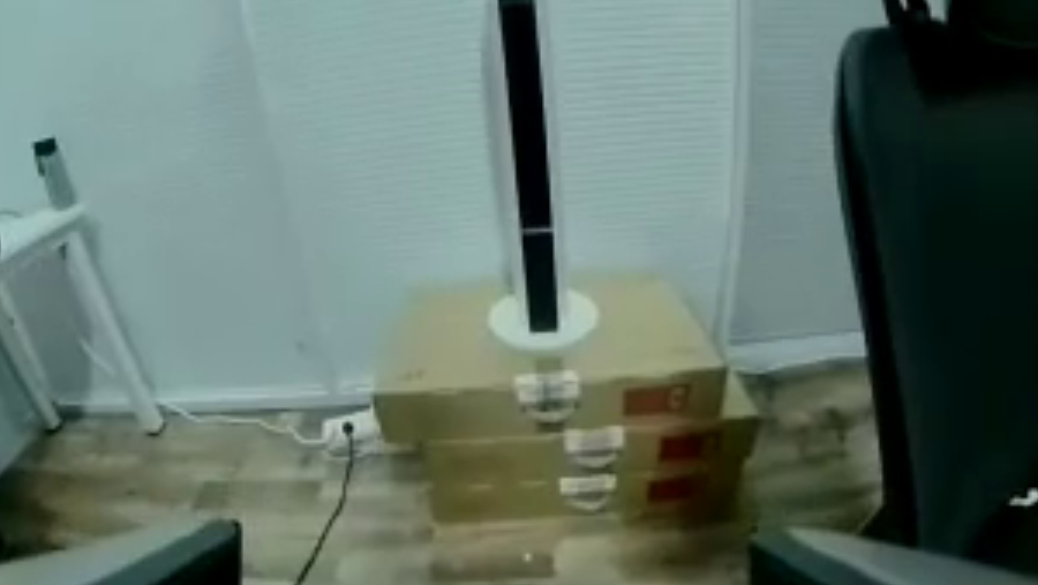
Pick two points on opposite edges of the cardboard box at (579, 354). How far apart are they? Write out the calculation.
Real size ≈ 66.9 cm
Edge pixels: (382, 371), (710, 343)
Size in pixels = √((710 − 382)² + (371 − 343)²) = 329 px
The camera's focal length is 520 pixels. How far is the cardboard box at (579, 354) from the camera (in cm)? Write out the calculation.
Depth = focal length × real size / size in pixels = 520 × 66.9 / 329 = 105.7 cm
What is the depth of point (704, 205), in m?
1.275
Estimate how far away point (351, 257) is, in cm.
135.4
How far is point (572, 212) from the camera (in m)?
1.292
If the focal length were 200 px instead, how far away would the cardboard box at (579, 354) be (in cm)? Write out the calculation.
Depth = focal length × real size / size in pixels = 200 × 66.9 / 329 = 40.7 cm
